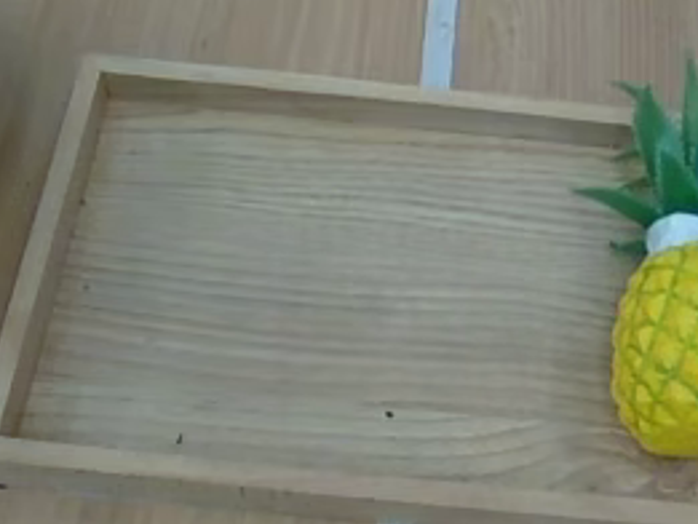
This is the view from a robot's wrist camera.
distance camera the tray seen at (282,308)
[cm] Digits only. 36.3
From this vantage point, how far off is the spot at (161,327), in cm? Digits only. 36.1
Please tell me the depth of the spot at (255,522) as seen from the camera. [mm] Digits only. 333
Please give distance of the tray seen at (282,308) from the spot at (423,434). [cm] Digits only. 6.7
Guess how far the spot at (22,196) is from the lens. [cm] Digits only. 40.0
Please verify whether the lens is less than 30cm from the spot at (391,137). No.
